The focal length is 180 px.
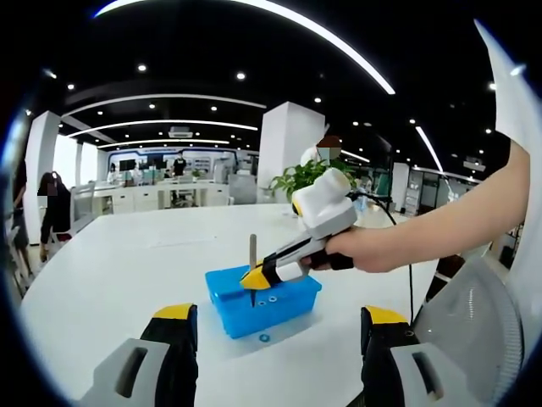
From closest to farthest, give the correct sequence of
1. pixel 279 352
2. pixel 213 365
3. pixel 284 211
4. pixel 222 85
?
pixel 213 365, pixel 279 352, pixel 284 211, pixel 222 85

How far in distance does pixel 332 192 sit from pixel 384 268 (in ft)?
0.377

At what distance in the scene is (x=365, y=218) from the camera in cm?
77.2

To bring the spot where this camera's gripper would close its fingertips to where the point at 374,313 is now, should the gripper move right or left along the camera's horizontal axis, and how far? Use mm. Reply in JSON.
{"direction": "right", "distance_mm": 53}

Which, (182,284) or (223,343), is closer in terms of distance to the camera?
(223,343)

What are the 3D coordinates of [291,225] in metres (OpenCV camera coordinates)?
(0.048, 0.020, 0.827)

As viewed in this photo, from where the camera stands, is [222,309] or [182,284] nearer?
[222,309]

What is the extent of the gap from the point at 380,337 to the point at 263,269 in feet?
0.593

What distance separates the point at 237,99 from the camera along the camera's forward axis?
9.591 feet

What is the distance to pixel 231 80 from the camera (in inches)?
88.42

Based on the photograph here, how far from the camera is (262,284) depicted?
231 mm

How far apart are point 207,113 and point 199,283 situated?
4.562 meters

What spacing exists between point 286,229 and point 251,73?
274.9 cm

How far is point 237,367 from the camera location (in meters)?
0.165

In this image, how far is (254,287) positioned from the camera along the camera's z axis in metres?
0.237

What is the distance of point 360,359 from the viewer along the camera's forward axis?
0.178 metres

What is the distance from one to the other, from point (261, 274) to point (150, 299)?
23.4cm

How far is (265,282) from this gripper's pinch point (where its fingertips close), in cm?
11.8

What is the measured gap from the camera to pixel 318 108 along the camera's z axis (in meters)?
3.052

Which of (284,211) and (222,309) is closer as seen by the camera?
(222,309)

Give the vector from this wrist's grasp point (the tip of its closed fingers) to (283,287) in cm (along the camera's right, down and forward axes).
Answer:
(0.0, 7.8, 23.6)

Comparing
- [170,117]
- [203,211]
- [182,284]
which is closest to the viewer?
[182,284]

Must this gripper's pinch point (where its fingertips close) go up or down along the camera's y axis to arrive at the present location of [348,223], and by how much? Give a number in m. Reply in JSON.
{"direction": "up", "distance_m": 0.056}

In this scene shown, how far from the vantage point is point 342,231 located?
21.4 centimetres

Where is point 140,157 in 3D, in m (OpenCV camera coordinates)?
(-4.132, -1.883, 3.753)

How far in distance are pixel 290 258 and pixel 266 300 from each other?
0.138 meters

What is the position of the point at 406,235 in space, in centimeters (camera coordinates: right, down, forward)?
(14.4, 1.6, 16.8)
